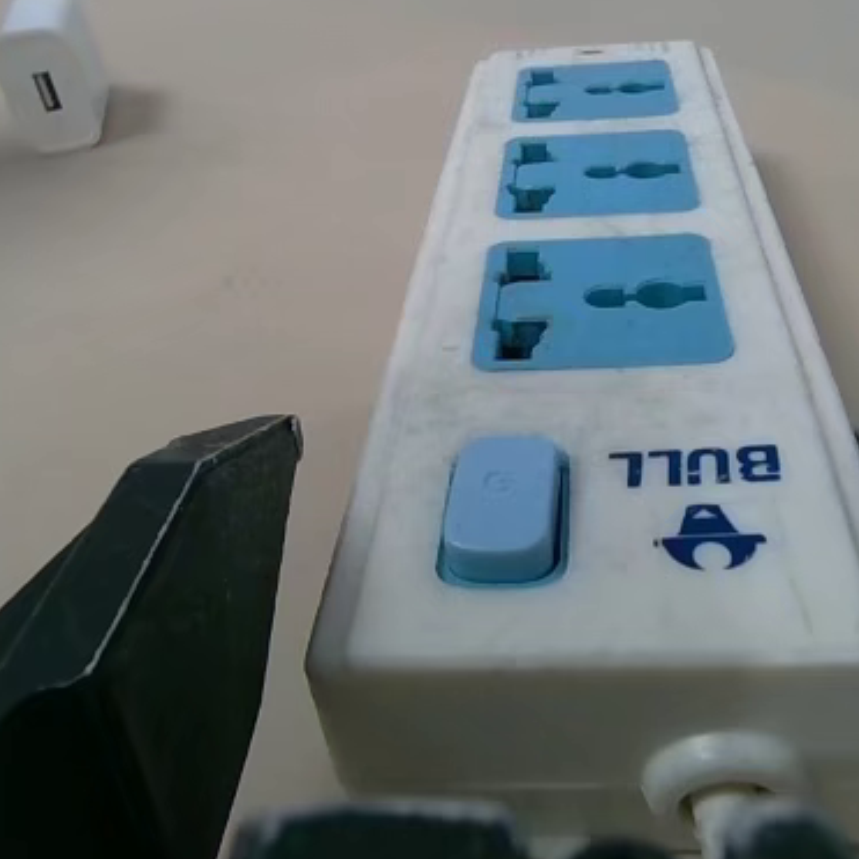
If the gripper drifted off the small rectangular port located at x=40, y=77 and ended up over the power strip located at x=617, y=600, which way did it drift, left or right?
right
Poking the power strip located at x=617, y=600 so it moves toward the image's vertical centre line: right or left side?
right
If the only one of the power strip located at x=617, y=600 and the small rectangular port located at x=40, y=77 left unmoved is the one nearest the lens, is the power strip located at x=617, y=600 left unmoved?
yes
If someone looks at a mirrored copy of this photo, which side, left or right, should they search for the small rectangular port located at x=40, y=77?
right
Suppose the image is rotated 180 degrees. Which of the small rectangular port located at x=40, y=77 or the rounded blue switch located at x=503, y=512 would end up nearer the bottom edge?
the small rectangular port
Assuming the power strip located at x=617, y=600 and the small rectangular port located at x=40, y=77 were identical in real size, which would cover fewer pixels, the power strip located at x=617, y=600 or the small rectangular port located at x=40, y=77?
the small rectangular port
